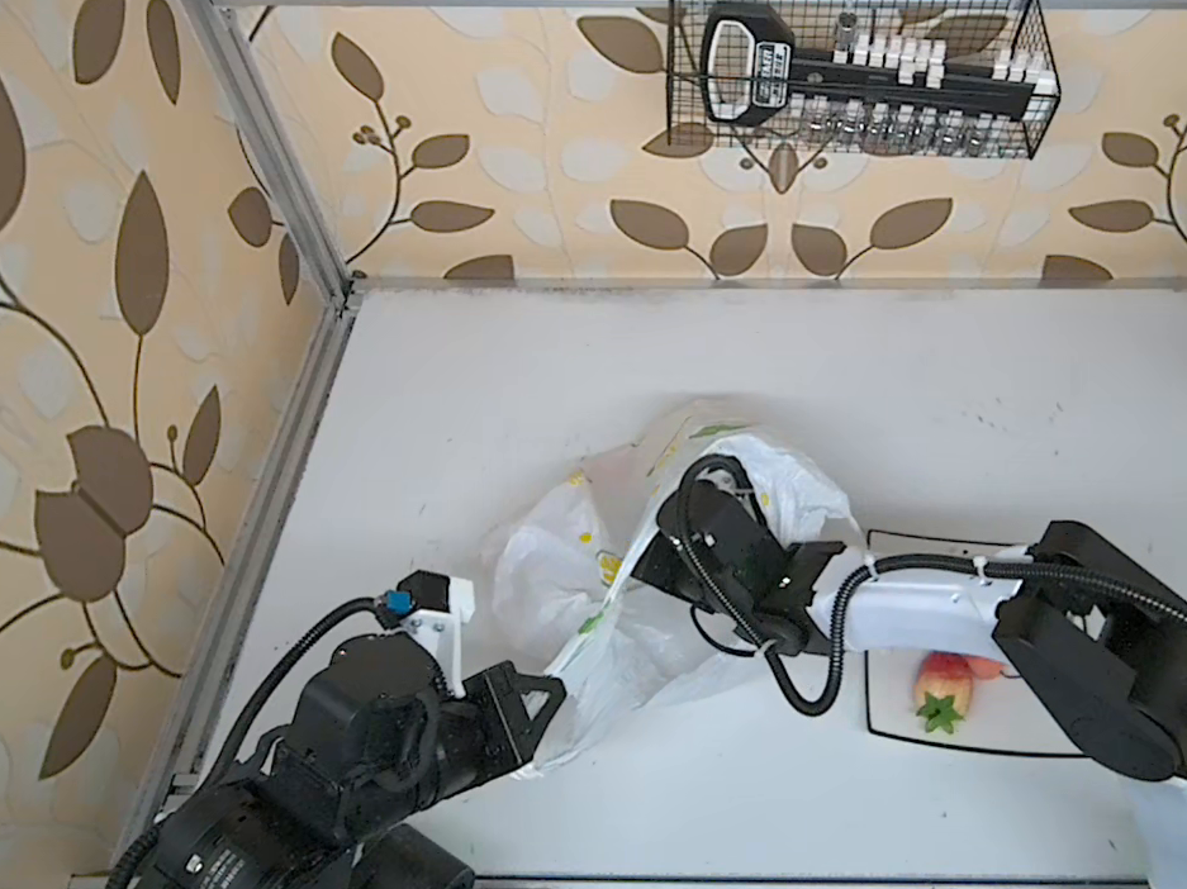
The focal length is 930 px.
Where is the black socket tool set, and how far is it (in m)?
(753, 74), 0.863 m
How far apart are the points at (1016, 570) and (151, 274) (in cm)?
84.6
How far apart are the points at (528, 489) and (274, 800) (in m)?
0.399
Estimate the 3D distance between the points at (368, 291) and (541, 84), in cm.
40.9
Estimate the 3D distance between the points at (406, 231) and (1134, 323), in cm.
94.5
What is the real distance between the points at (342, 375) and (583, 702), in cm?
60.2
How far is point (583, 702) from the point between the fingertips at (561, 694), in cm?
4.8
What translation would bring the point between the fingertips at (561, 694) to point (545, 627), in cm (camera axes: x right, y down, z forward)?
-3.0, -2.6, 9.3
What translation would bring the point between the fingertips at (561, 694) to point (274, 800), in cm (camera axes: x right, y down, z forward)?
-12.7, -0.4, -18.6
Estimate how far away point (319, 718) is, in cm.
49.7
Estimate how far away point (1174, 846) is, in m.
0.599
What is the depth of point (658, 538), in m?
0.748
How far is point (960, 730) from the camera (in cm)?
83.8
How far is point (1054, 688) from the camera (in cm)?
51.4
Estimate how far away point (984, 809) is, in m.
0.828
